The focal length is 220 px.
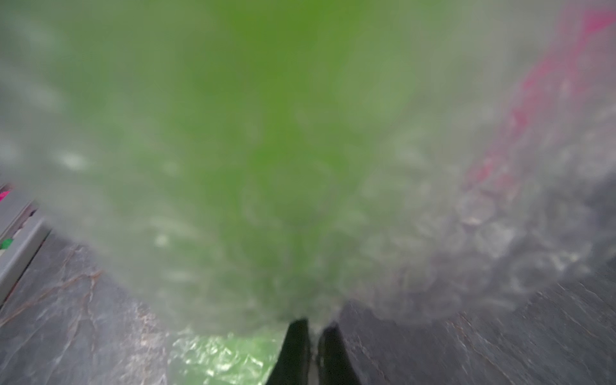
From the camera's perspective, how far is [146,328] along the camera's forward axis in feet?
0.414

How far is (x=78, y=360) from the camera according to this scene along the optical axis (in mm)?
113

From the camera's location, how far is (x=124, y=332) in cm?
12.4

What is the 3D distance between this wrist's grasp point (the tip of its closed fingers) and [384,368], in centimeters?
6.8

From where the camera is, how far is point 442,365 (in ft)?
0.416

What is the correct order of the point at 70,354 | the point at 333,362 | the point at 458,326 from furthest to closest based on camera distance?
the point at 458,326, the point at 70,354, the point at 333,362

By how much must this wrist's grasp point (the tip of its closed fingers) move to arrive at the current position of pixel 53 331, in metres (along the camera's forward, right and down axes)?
(0.026, -0.144, 0.025)

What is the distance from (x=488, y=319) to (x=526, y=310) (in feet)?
0.114

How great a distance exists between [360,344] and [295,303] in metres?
0.054

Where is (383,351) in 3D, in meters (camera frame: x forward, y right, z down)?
(0.129, 0.044, 0.092)

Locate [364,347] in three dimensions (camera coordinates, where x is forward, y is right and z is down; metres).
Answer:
(0.130, 0.033, 0.090)

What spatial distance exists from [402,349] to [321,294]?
0.060 meters

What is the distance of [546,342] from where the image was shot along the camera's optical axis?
0.142 m

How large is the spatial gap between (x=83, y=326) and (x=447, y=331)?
0.724ft

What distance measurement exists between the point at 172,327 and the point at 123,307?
0.115ft

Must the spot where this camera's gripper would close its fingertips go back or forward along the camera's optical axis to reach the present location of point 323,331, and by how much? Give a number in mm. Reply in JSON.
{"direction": "back", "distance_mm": 22}

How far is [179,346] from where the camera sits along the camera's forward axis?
0.396 feet

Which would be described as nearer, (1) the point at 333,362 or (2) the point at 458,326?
(1) the point at 333,362

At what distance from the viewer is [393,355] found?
0.128 meters

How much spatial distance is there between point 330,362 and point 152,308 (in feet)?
0.424

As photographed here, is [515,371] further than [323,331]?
Yes

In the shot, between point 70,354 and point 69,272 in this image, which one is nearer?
point 70,354

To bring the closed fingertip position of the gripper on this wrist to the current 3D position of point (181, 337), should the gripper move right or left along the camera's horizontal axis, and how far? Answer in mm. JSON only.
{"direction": "left", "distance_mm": 74}

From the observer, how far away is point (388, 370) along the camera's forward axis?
12.3cm

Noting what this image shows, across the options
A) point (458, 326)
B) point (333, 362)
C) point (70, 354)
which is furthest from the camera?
point (458, 326)

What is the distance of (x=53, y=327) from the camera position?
0.122 m

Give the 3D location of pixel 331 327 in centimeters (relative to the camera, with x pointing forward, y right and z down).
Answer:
(7.4, 0.8, 4.5)
